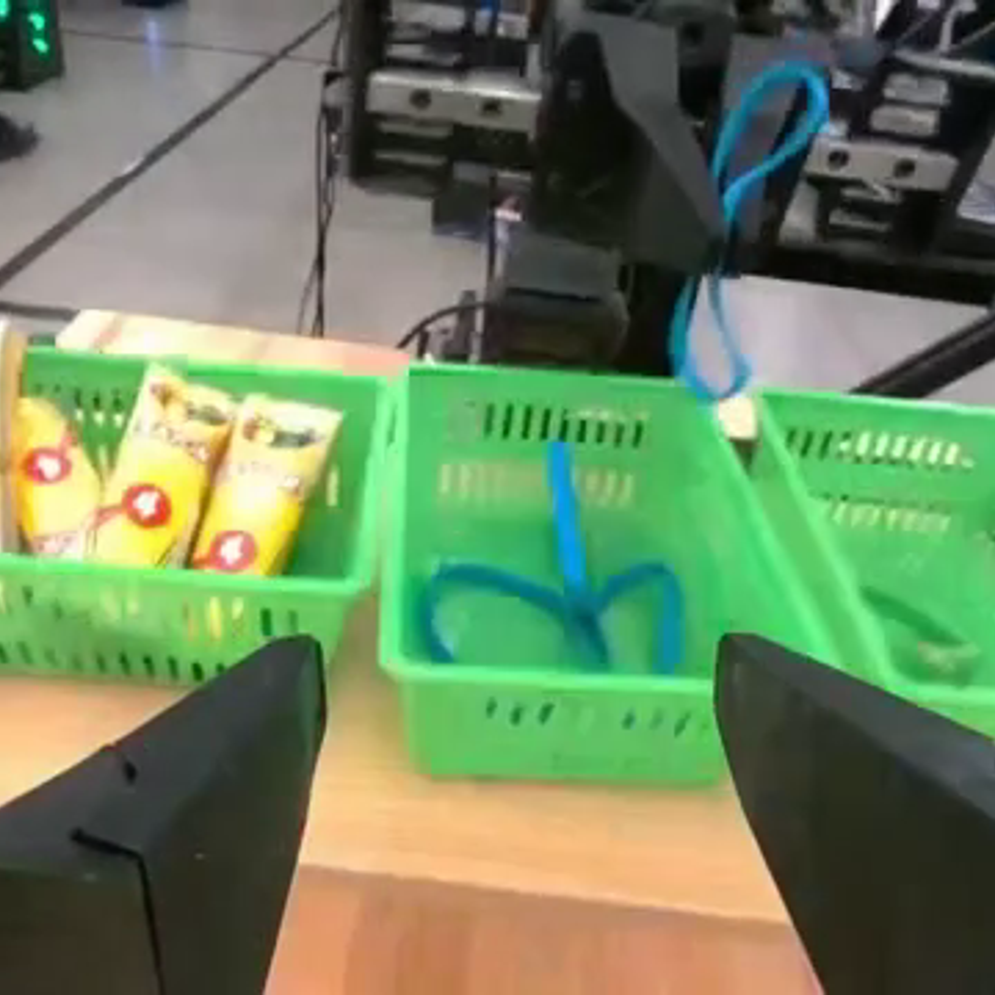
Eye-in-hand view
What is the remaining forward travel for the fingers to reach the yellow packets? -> About 15.6 centimetres, forward only.
